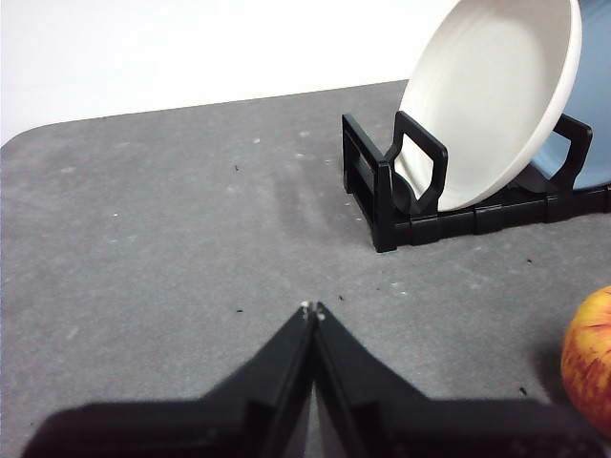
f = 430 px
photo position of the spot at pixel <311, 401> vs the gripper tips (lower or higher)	Lower
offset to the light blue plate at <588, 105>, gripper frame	10.0 inches right; 1.5 inches up; 12.4 inches forward
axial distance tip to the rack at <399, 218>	9.3 inches
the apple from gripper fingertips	5.7 inches
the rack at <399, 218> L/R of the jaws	Right
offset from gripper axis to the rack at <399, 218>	2.8 inches right; 1.8 inches down
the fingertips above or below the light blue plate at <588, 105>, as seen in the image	Below
